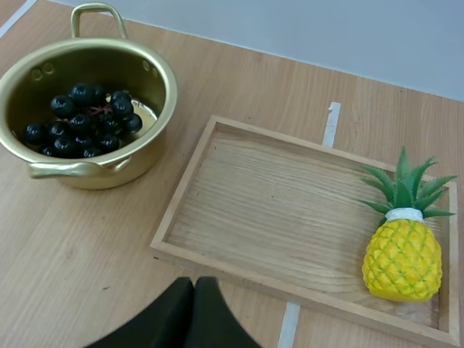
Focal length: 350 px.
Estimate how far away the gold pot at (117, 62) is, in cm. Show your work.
True size ~ 15.9 cm
Edge pixels: (35, 51), (145, 170)
Apparent size = sqrt((145 - 35)**2 + (170 - 51)**2) = 162 px
Depth = focal length * true size / apparent size = 350 * 15.9 / 162 = 34.4 cm
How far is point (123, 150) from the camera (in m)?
0.290
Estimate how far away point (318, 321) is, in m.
0.298
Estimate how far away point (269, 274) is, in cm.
30.8
